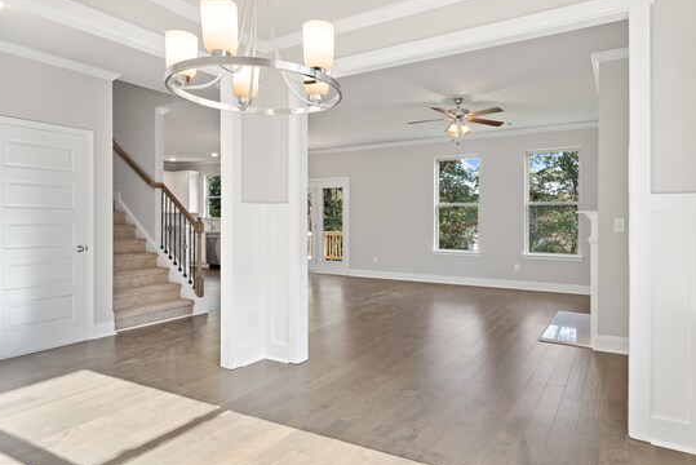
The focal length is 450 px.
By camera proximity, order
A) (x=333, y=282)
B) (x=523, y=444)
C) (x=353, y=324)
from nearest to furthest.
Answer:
1. (x=523, y=444)
2. (x=353, y=324)
3. (x=333, y=282)

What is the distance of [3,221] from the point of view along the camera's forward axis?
13.1 ft

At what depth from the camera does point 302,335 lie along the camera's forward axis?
3.78 m

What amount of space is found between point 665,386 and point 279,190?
2949 millimetres

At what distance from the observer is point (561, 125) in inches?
277

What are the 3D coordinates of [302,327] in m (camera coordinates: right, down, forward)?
(-0.37, 0.79, 3.79)

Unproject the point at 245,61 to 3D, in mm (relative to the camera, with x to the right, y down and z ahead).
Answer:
(-390, -659, 1727)

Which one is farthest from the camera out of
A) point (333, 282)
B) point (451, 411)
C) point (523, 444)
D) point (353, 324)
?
point (333, 282)

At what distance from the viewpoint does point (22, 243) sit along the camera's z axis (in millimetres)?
4120

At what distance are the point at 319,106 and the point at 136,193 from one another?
4.85 m

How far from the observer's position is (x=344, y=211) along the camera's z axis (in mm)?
9634

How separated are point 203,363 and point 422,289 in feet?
14.8

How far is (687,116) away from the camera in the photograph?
2213 millimetres

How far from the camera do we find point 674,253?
2258 mm

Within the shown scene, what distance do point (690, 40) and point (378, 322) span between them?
3.94 m

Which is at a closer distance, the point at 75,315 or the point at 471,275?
the point at 75,315

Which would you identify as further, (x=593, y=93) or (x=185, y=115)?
(x=185, y=115)

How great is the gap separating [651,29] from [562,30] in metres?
0.50

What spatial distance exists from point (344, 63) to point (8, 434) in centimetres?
314

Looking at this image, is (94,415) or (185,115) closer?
(94,415)

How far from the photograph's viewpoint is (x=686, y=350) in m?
2.23

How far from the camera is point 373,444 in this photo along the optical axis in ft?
7.86

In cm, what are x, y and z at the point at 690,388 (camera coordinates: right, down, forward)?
(176, 80, 223)
